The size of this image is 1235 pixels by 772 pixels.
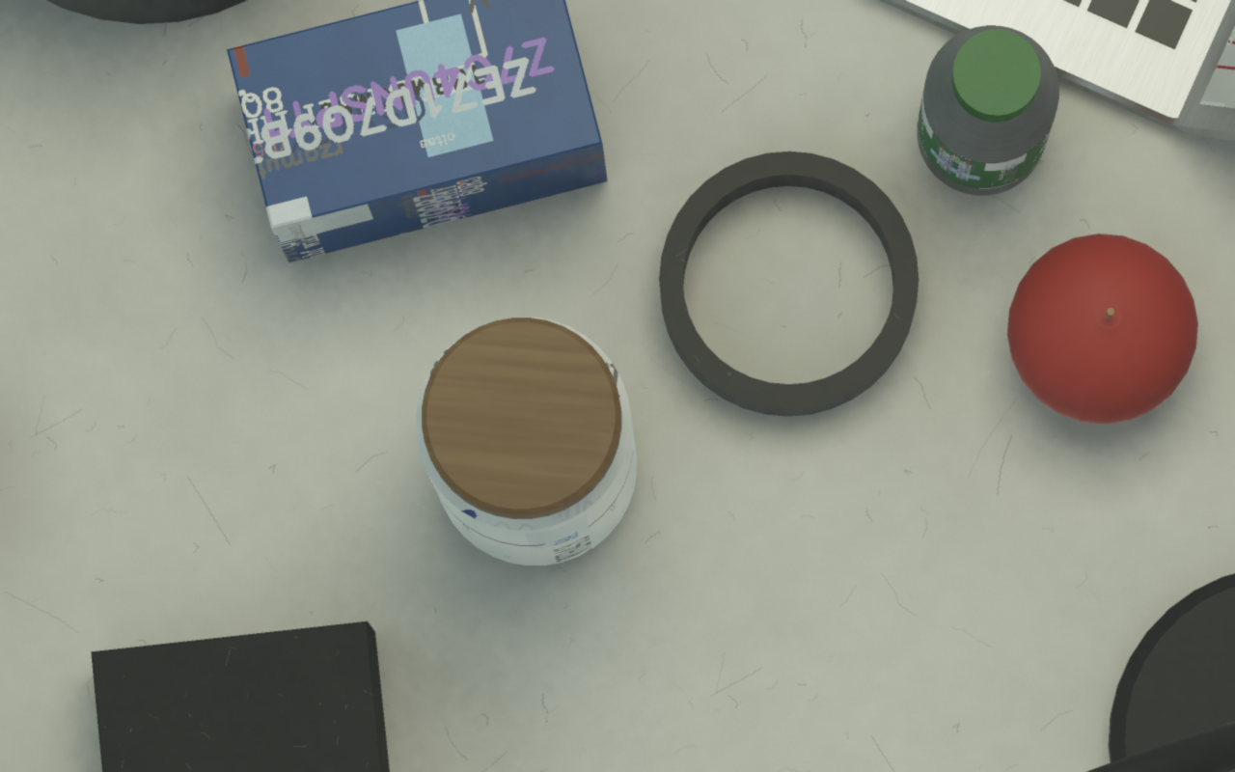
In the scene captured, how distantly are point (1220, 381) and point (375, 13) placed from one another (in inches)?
13.12

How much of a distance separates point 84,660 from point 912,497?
30.4cm

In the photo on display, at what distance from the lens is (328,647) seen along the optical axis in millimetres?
1861

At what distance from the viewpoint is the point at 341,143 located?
185.1 cm

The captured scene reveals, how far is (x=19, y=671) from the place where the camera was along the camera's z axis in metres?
1.906

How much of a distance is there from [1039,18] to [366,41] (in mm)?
249

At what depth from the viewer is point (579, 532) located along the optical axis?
1.834 meters

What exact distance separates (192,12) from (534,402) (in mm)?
245

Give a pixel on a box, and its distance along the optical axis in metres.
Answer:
(415, 119), 1.852 metres

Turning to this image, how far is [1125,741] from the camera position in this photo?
6.156 feet

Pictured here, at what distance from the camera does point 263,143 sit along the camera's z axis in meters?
1.852

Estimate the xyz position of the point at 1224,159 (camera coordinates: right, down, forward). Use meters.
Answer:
(0.221, -0.082, 1.922)

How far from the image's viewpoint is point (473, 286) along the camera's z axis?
1.922 metres

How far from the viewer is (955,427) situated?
6.269 feet

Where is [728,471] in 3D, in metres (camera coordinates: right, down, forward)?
(0.040, 0.031, 1.910)
